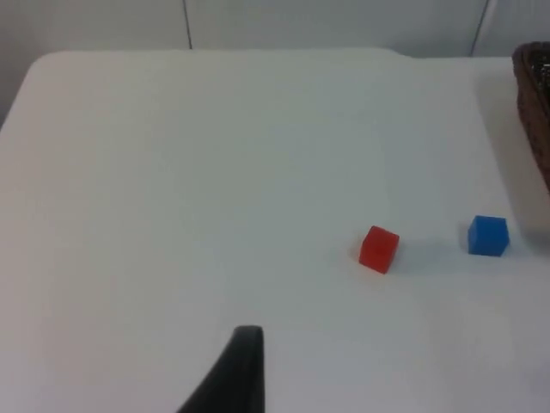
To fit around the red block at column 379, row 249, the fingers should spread 30mm.
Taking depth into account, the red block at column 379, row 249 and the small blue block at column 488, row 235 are 106mm apart.
